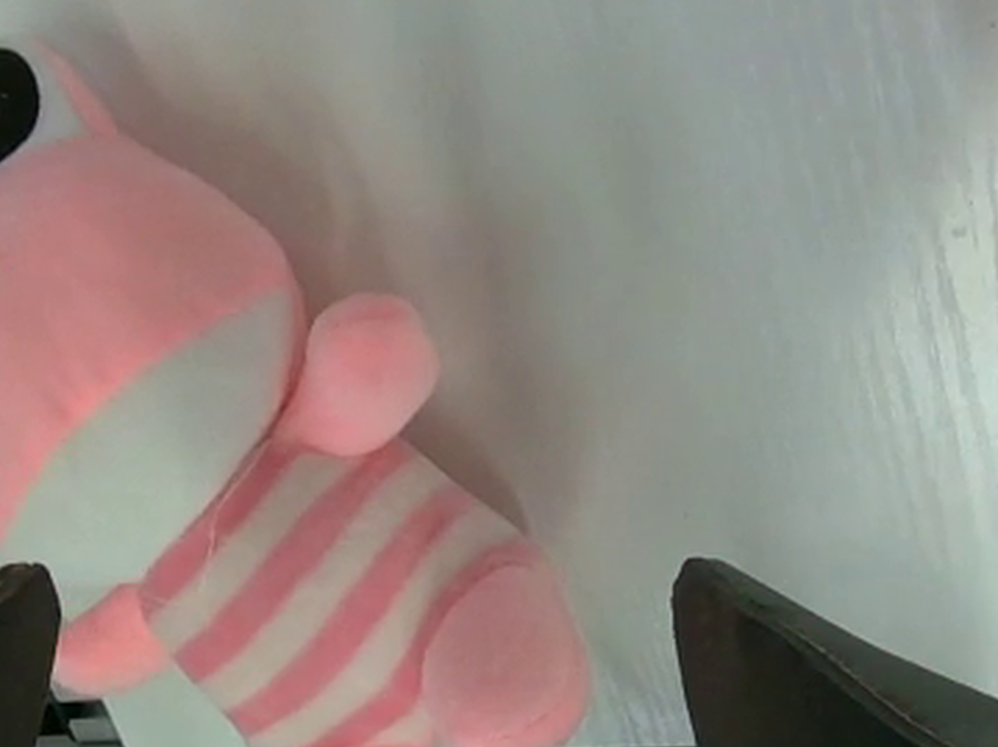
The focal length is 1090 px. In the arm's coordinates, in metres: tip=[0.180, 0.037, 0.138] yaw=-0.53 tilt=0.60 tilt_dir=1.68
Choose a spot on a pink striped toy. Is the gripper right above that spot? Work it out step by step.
Pink striped toy: pixel (137, 420)
Going straight down, the gripper lands at: (566, 337)
Error right in the image ≈ -0.069 m
Error up in the image ≈ -0.002 m
Image right, in the arm's axes = (cos(yaw), sin(yaw)) = (cos(-0.53), sin(-0.53)) = (0.863, -0.506)
Image up, in the arm's axes = (-sin(yaw), cos(yaw)) = (0.506, 0.863)
Move = error right * image right + error up * image up = -0.069 * (0.863, -0.506) + (-0.002) * (0.506, 0.863) = (-0.061, 0.033) m
Goal = tip + move = (0.180, 0.037) + (-0.061, 0.033) = (0.119, 0.070) m
Distance to move = sqrt((-0.061)^2 + 0.033^2) = 0.069 m
Lined up (within 0.02 m)? 0.069 >= 0.02, so no
